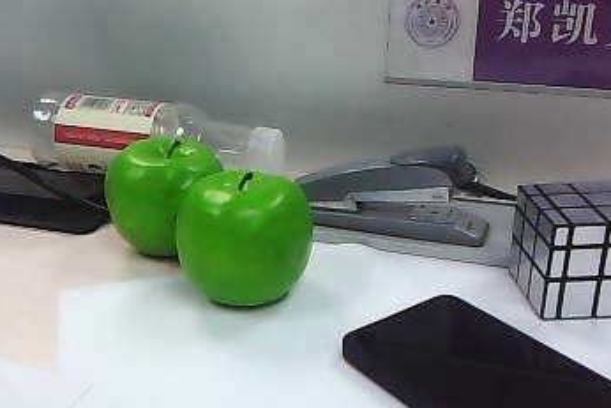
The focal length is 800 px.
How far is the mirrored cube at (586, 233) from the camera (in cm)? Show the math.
Actual size ~ 7.8 cm
Endpoints: (586, 182), (586, 318)
Size in pixels = 318 - 182 = 136 px
Depth = focal length * actual size / size in pixels = 800 * 7.8 / 136 = 45.9 cm
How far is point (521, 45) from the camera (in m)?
0.54
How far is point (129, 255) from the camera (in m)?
0.54
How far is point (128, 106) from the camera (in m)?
0.63
